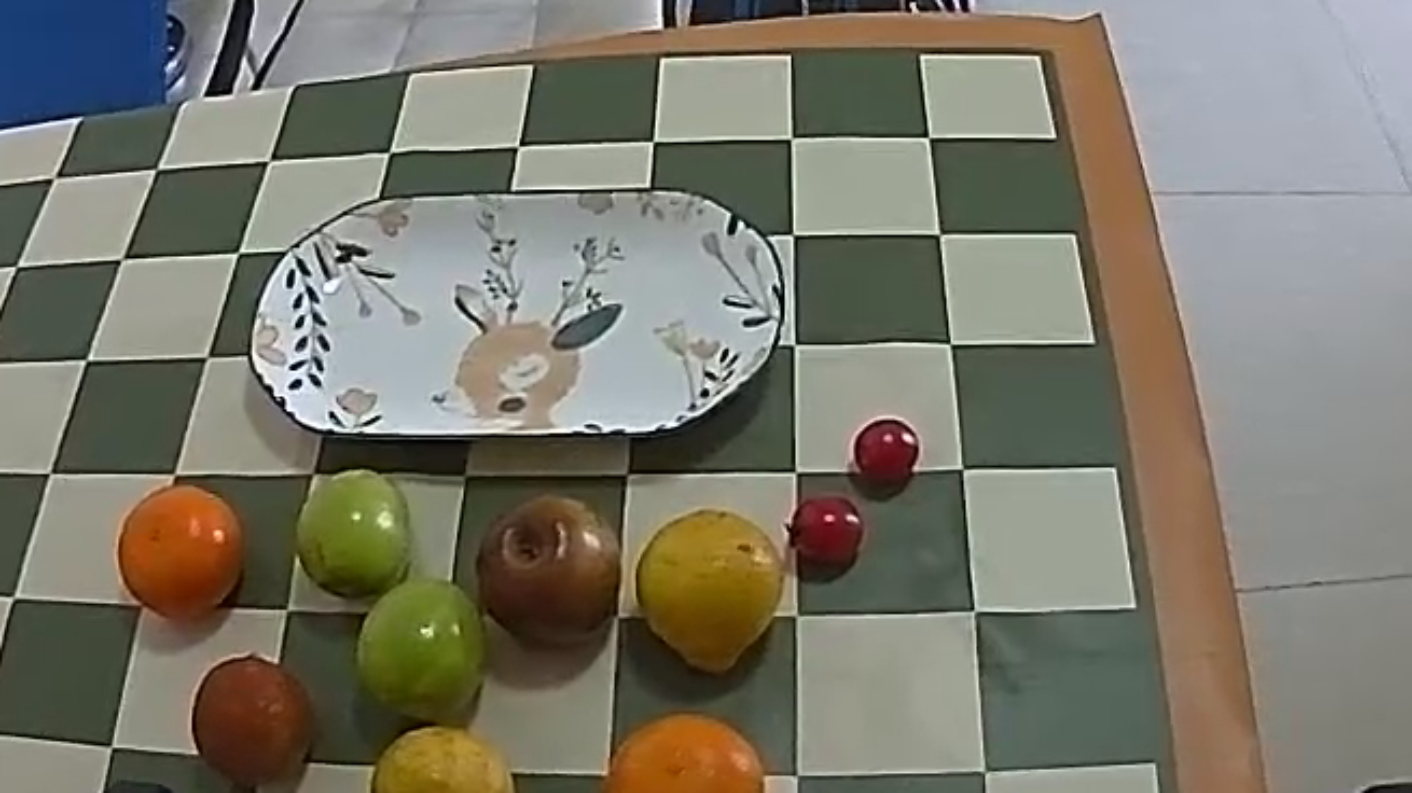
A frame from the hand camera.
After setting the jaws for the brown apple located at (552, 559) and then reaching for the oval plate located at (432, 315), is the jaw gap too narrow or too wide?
too narrow
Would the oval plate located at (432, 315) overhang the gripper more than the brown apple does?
yes
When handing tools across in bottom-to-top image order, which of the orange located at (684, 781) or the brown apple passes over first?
the orange
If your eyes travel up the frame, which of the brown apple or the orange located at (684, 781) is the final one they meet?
the brown apple
